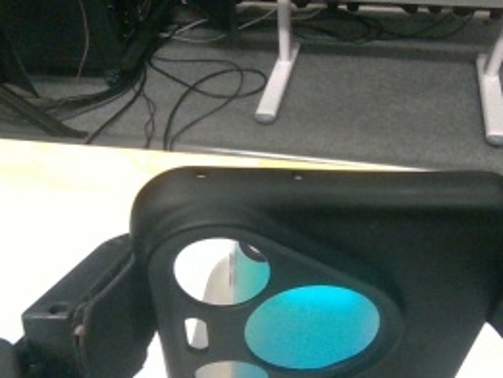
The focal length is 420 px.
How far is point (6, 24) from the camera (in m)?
1.295
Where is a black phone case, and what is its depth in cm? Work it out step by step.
Position in the image: (326, 319)
Edge pixels: (157, 315), (488, 315)
Size in pixels = 488 - 157 = 331 px
Physical size ≈ 6.8 cm
Depth = focal length × physical size / size in pixels = 420 × 6.8 / 331 = 8.6 cm
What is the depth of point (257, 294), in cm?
8.2
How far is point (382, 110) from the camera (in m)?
1.452
